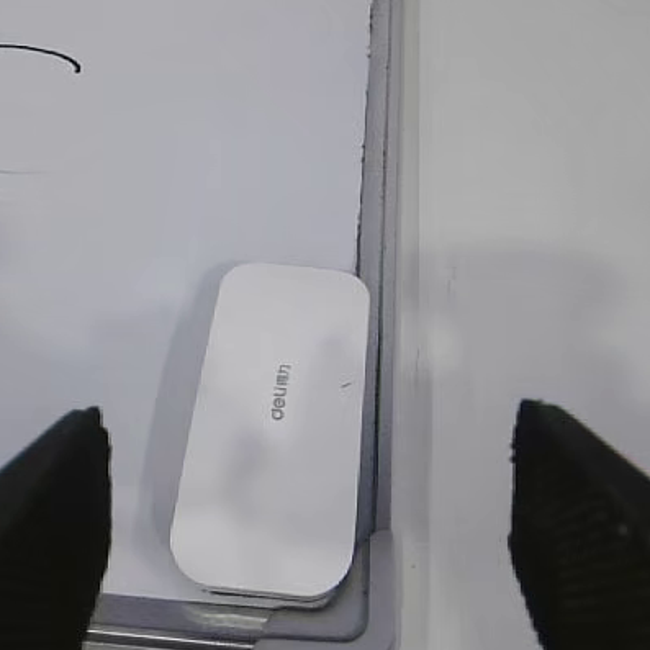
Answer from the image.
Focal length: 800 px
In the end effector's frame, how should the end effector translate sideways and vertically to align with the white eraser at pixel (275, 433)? Left by 0.9 centimetres, down by 9.0 centimetres
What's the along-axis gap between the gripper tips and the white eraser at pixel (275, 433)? 13.7 centimetres
